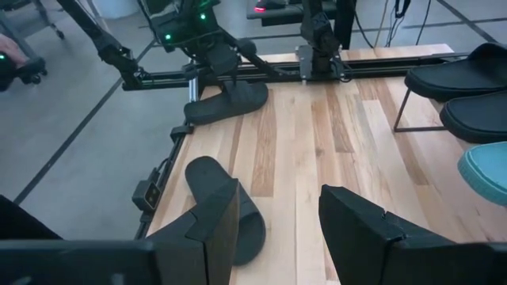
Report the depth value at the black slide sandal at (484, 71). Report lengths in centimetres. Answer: 41.8 cm.
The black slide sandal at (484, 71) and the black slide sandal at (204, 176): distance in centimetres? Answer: 51.6 cm.
